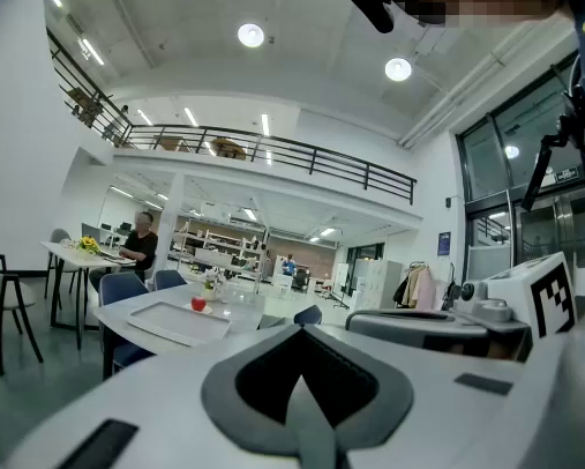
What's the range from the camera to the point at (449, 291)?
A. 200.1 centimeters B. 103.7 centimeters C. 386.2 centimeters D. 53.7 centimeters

A

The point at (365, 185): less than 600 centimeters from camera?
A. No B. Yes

B

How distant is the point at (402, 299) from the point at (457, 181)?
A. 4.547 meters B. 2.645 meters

B

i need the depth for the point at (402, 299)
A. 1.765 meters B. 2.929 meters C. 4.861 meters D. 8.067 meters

B

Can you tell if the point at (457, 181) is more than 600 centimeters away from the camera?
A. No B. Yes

A

